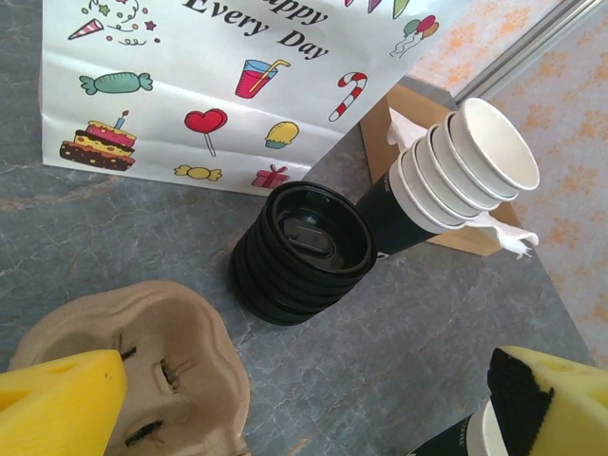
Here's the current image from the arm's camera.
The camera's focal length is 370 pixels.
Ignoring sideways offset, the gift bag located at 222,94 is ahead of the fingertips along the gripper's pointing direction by 19 centimetres.
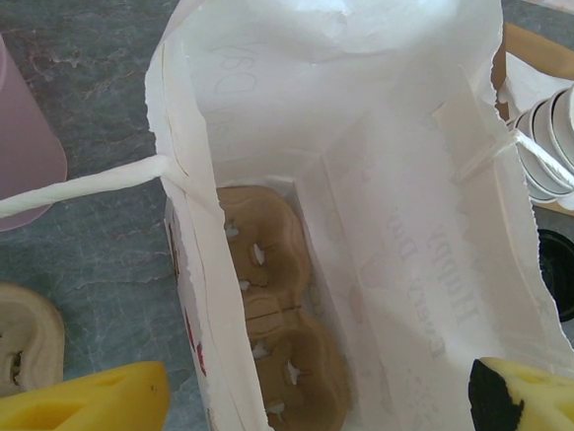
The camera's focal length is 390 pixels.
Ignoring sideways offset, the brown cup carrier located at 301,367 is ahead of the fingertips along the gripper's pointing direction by 17 centimetres.
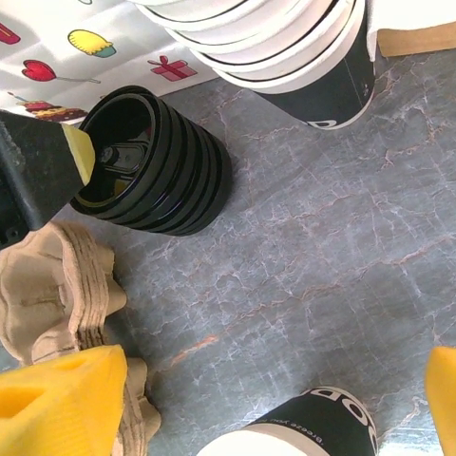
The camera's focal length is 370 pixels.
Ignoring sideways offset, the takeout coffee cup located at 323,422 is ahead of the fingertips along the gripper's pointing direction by 6 centimetres.
